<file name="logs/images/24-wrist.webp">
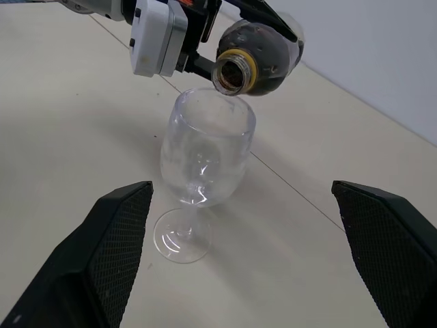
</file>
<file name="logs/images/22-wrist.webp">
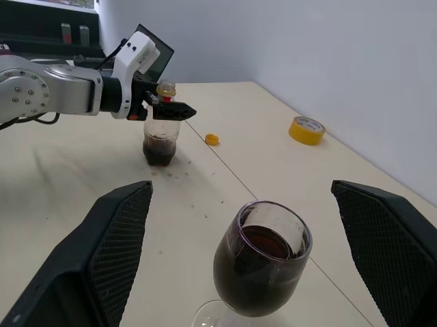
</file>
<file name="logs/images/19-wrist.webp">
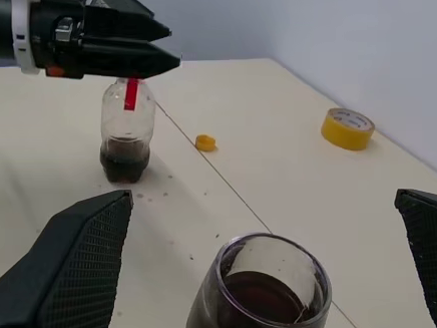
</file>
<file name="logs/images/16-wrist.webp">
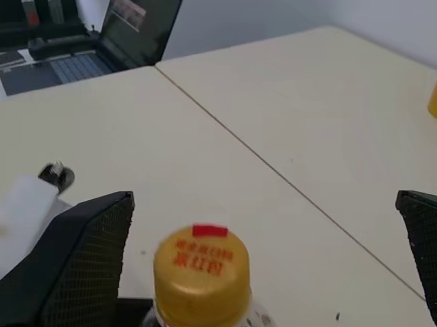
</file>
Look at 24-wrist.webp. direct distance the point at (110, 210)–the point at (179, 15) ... 15.4 centimeters
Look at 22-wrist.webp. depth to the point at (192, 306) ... 31.0 centimeters
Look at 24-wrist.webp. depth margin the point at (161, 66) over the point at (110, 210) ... 12.5 centimeters
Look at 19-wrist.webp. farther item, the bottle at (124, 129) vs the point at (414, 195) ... the bottle at (124, 129)
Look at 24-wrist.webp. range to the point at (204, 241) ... 30.9 centimeters
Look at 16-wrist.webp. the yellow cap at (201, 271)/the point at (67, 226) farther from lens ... the yellow cap at (201, 271)
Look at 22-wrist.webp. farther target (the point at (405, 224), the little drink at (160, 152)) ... the little drink at (160, 152)
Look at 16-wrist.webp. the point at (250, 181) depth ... 40.5 centimeters
